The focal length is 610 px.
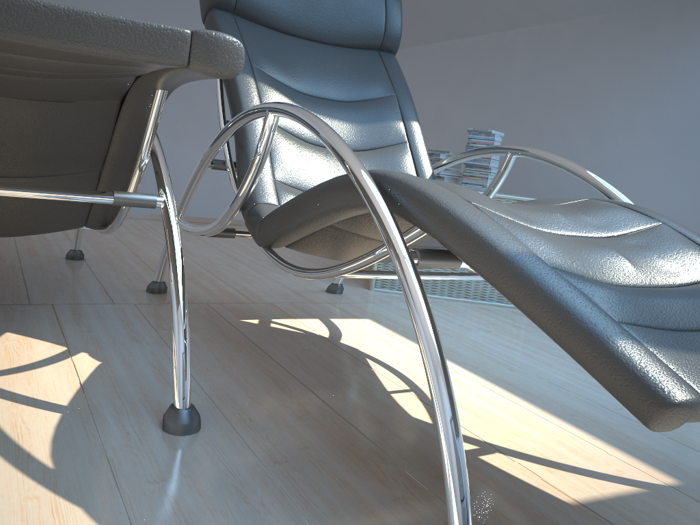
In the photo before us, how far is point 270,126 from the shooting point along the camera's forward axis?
1.38m

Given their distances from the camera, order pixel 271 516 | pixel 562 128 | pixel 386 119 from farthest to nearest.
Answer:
pixel 562 128
pixel 386 119
pixel 271 516

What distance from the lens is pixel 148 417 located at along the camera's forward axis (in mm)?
1225

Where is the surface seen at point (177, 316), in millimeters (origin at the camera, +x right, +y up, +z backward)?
(-346, -108, -1216)

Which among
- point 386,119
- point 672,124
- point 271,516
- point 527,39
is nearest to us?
point 271,516

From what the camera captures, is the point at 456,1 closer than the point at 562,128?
No

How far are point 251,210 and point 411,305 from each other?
2.60 feet

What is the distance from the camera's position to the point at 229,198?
4546mm

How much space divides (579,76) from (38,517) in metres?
3.29

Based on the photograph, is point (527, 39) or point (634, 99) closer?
point (634, 99)

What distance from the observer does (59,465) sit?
3.30 ft

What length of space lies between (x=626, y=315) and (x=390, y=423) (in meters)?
0.67

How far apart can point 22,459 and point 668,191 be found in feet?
9.34

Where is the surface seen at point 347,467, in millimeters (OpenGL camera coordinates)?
(-4, -381, -1125)

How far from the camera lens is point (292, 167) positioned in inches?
68.3

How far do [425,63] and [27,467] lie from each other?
4.09 m

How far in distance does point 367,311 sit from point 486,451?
115 cm

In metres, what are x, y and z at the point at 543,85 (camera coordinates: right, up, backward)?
(1.13, 1.03, -3.53)

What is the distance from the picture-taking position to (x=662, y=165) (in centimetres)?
290

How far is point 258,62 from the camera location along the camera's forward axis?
1853 mm

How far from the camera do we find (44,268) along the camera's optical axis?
2388 millimetres

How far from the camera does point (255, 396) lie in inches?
55.1

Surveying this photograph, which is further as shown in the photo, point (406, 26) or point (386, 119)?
point (406, 26)
